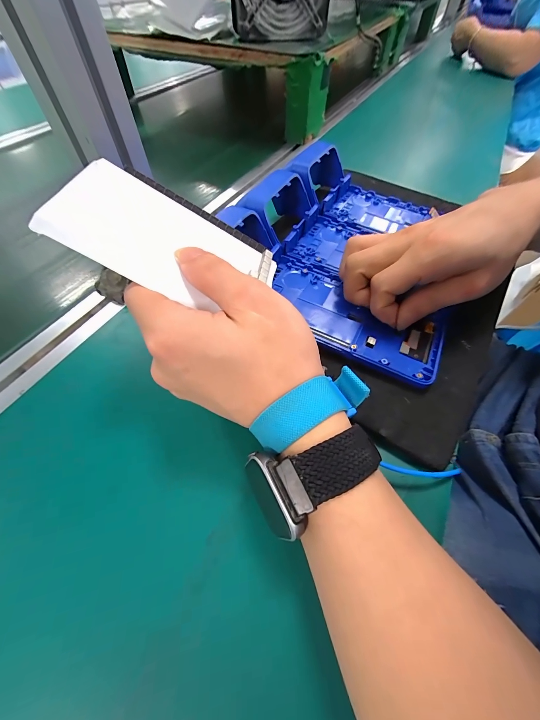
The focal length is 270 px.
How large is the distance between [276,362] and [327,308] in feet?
0.419

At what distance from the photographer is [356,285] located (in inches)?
8.43

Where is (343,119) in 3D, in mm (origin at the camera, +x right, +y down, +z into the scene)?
(152, -495, 553)

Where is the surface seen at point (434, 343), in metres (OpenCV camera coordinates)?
(0.133, -0.014, 0.218)

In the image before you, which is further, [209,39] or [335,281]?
[209,39]

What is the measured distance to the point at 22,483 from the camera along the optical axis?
1.547ft

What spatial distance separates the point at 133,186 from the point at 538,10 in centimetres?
120.8

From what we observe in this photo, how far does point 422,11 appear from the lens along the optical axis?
92.3 cm

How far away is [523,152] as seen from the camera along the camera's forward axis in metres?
0.946

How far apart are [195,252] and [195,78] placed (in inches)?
34.81

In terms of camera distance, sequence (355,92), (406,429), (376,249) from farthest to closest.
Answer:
(355,92) → (376,249) → (406,429)

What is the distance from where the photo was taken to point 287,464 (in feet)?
0.382

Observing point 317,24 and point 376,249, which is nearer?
point 376,249

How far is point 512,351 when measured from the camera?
1.248ft

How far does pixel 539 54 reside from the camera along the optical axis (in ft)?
2.342

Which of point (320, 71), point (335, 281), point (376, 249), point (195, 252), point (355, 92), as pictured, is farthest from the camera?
point (355, 92)

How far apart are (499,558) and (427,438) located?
0.154m

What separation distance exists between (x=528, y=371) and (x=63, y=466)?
29.94 inches

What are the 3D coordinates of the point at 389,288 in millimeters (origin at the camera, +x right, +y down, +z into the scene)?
(86, -51, 194)

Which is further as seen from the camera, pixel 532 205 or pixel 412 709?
pixel 532 205

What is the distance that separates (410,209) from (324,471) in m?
0.348

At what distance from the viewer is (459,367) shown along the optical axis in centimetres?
21.4

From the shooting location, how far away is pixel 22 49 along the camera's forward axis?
0.497ft
